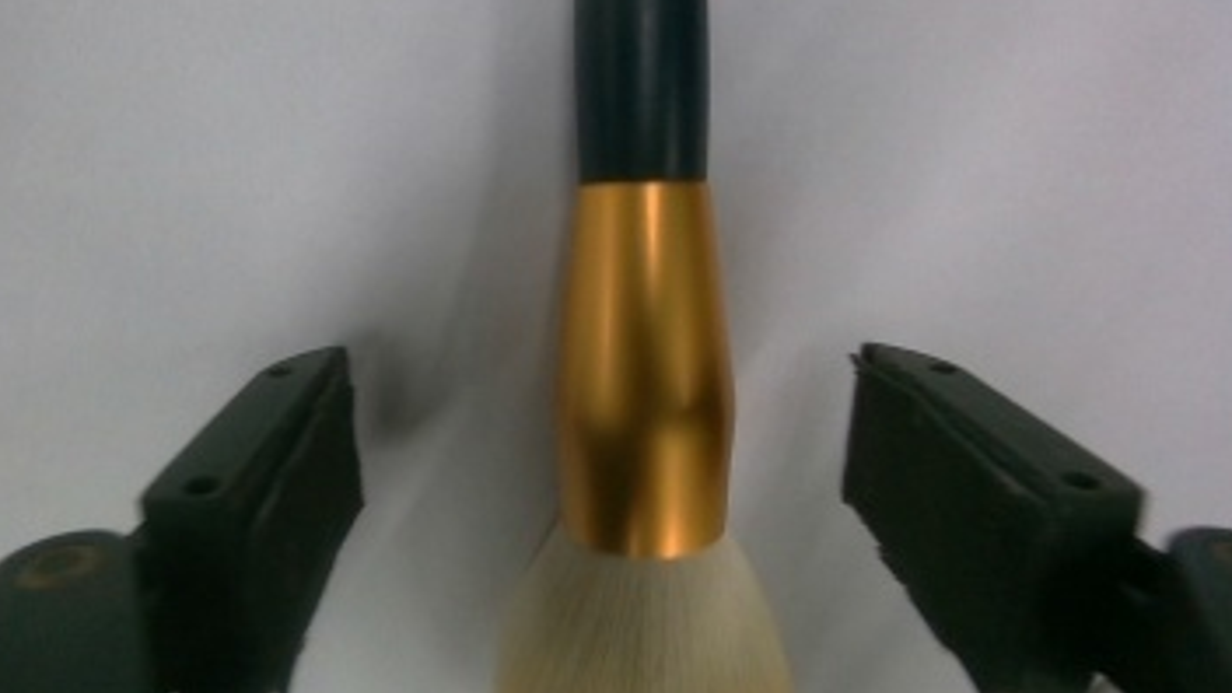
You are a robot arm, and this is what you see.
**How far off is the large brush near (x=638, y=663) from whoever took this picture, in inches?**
3.5in.

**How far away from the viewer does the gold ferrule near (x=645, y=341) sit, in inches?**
3.9in.

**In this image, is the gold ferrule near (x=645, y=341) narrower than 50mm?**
Yes.

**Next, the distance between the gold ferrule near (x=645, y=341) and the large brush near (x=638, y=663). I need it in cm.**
3.9cm.

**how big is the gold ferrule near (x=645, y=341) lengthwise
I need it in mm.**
46mm.

